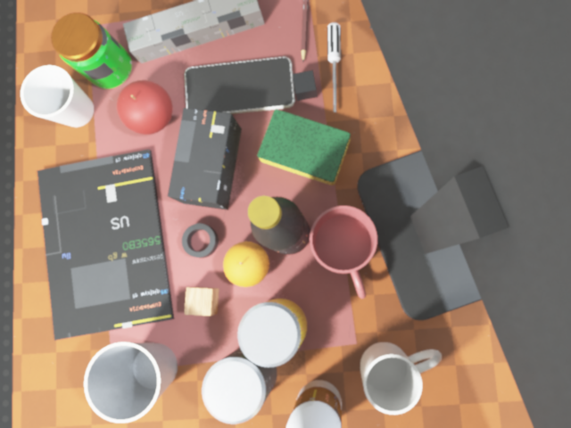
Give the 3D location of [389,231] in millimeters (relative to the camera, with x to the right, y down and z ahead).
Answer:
(143, 24, 671)

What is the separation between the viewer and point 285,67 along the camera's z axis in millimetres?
720

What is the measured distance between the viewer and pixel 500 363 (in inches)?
25.28

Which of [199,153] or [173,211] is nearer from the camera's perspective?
[199,153]

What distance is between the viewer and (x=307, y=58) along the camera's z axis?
2.384ft

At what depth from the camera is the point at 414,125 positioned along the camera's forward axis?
0.582 metres

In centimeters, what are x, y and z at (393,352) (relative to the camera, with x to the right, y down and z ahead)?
(12.5, 16.2, 57.0)

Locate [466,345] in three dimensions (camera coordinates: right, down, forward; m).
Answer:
(0.242, 0.176, 0.650)

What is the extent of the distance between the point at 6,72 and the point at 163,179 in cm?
146.9

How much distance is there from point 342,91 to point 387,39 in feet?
0.515

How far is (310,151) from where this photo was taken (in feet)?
2.224

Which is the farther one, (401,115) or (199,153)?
(401,115)

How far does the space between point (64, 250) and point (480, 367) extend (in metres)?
0.597

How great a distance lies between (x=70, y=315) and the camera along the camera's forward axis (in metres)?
0.706

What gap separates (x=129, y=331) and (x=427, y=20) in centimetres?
55.3

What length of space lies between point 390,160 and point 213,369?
36.5cm

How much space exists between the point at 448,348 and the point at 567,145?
0.447 metres

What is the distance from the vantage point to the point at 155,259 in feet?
2.305

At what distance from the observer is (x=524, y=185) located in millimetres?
341

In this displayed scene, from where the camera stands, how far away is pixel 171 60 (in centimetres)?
75.0
